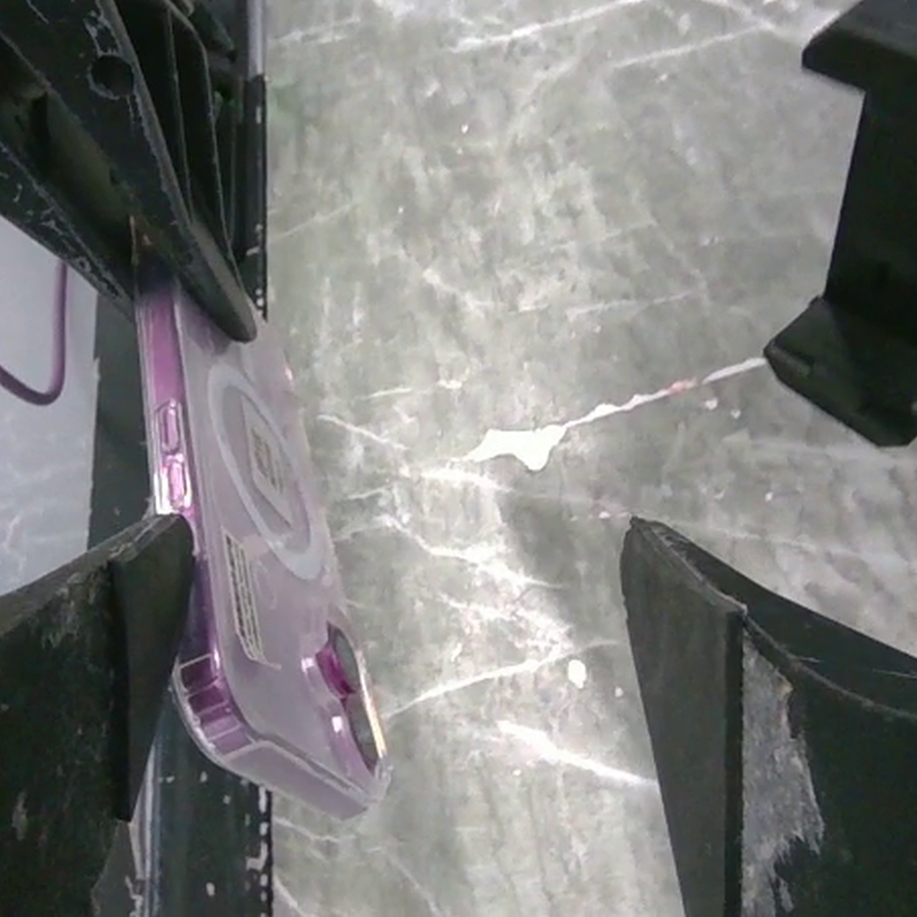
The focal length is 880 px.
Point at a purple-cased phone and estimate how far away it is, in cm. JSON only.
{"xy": [274, 695], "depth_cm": 15.5}
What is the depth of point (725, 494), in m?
0.272
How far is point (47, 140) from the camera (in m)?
0.179
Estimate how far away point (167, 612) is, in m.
0.134
